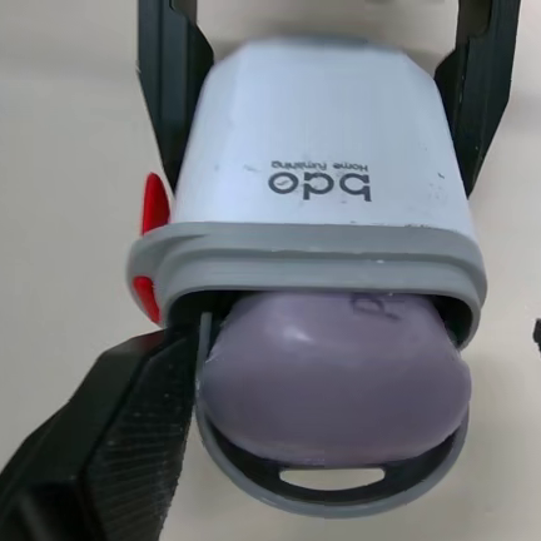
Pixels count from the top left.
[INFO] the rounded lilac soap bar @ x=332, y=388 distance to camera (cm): 8
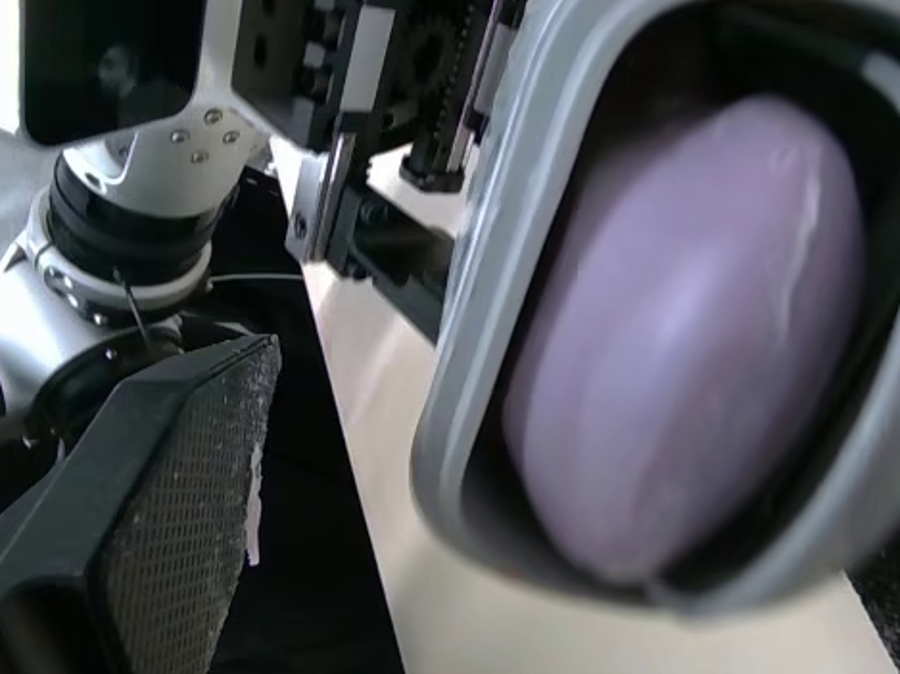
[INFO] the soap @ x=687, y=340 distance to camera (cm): 5
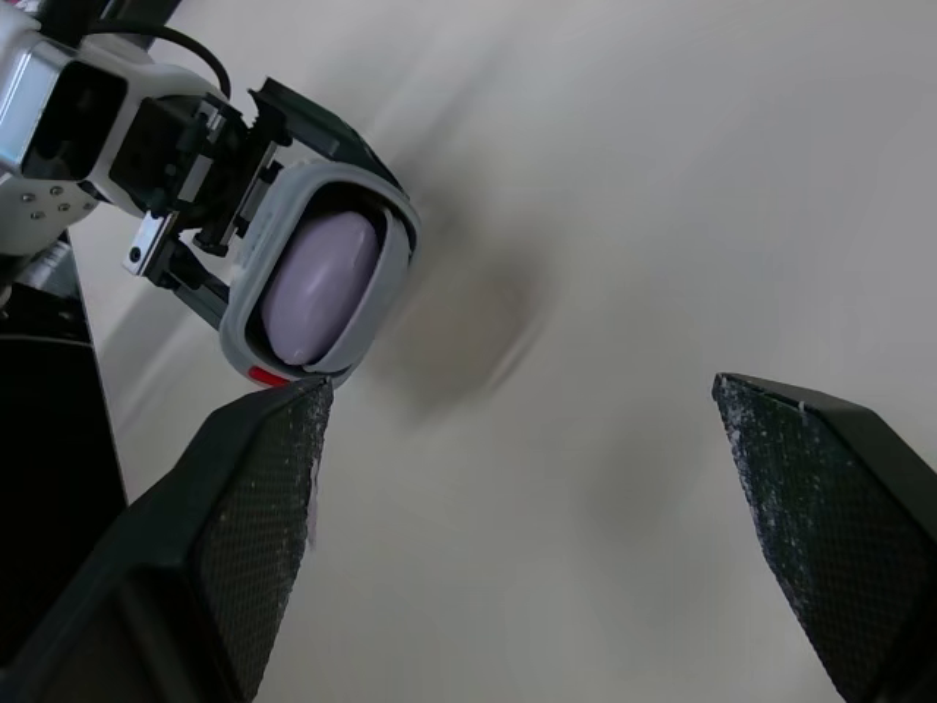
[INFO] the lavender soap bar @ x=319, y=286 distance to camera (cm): 17
